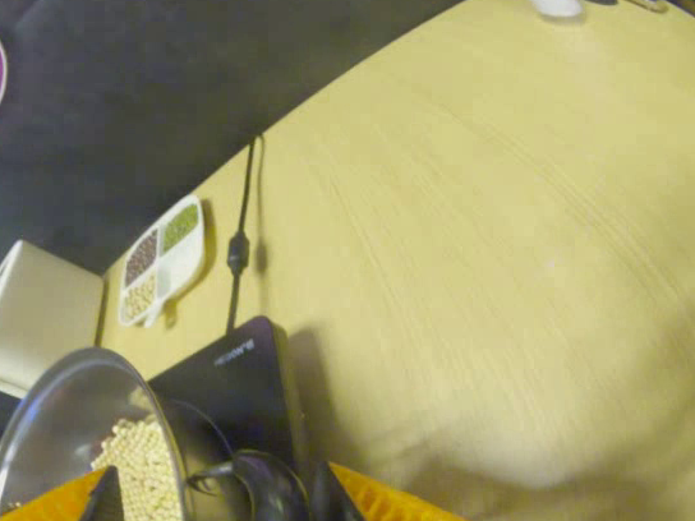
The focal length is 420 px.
[request] Compute the depth of the spot at pixel x=47, y=97 in camera coordinates.
[reply] 33.9 centimeters
[request] Say the depth of the spot at pixel x=392, y=484.
[reply] 20.1 centimeters
[request] quick check: the spot at pixel x=451, y=425 or the spot at pixel x=138, y=197 closer to cam?
[reply] the spot at pixel x=451, y=425
[request] What's the range from the camera to the spot at pixel x=51, y=321?
[reply] 41.7 centimeters
[request] Depth of the spot at pixel x=127, y=319 from the viewer?
[reply] 43.2 centimeters
